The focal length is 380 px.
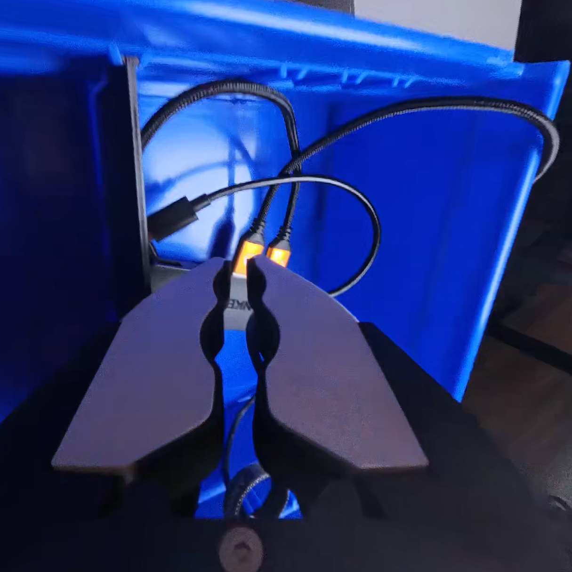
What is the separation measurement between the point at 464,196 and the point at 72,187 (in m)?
0.167

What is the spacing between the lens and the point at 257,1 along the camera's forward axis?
0.233 feet

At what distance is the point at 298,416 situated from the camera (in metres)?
0.073

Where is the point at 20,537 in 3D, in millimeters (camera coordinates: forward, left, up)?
(50, 38, -36)

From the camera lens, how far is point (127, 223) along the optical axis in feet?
0.379

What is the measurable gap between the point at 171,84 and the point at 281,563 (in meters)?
0.137

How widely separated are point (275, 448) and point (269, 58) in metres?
0.092

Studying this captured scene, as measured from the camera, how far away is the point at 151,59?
9.1 centimetres

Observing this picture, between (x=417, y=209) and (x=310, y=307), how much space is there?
0.361 ft

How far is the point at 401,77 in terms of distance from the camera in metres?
0.132

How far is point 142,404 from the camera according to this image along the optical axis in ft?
0.234

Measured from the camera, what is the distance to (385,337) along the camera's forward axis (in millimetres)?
95

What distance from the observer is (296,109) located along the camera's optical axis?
0.196 m

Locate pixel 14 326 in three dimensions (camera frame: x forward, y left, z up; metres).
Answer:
(0.156, 0.123, -0.018)

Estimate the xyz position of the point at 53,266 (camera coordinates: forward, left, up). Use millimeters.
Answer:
(158, 104, 9)

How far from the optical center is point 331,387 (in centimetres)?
8.0
